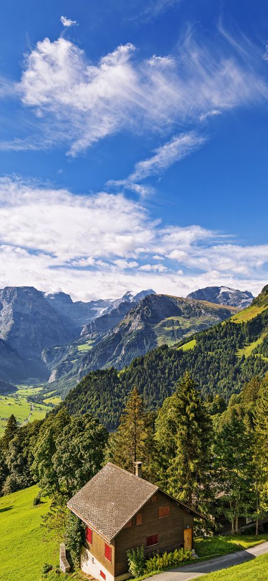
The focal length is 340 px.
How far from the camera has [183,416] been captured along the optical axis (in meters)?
38.1

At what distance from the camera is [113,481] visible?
36.7 metres

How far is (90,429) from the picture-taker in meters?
54.4

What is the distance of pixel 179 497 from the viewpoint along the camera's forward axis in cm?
3675

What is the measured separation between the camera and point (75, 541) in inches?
1417

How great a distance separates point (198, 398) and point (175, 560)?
15.8 meters

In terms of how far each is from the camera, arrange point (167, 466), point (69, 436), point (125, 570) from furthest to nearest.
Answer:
point (69, 436), point (167, 466), point (125, 570)

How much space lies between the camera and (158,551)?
32371 mm

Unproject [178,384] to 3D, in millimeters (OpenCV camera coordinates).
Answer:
(5099, 11522, 38682)

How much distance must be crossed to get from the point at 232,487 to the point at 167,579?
13.2 metres

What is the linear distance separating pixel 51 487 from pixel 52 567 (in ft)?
73.2

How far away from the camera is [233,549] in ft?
113

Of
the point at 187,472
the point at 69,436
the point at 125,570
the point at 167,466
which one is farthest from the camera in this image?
the point at 69,436

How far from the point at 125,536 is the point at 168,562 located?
190 inches

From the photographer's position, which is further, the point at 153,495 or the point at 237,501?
the point at 237,501

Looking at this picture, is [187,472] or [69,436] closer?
[187,472]

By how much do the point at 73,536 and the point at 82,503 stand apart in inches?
143

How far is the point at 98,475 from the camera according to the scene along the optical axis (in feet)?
131

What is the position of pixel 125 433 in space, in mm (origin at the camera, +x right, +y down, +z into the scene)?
(-1160, 21786, 48362)

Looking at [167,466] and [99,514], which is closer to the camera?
[99,514]

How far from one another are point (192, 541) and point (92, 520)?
1096 cm

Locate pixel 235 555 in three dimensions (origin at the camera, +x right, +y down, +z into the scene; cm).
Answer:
(1038, 2764, 3305)

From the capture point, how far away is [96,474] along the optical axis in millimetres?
40006
